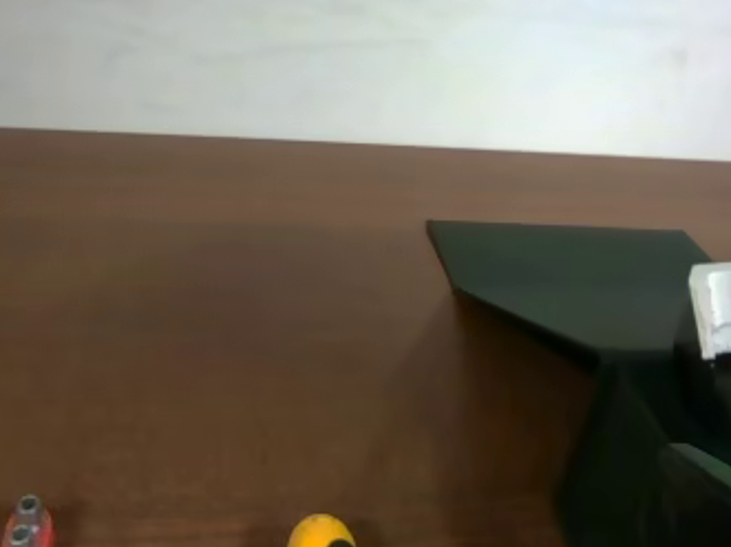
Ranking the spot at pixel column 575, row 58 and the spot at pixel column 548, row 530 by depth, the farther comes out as the spot at pixel column 575, row 58.
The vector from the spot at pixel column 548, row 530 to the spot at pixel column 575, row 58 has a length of 17.7 inches.
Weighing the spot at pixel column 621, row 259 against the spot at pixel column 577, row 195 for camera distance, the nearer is the spot at pixel column 621, row 259.
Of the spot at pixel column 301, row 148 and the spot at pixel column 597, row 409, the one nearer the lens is the spot at pixel column 597, row 409.
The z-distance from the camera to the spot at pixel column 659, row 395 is 10.4 inches.
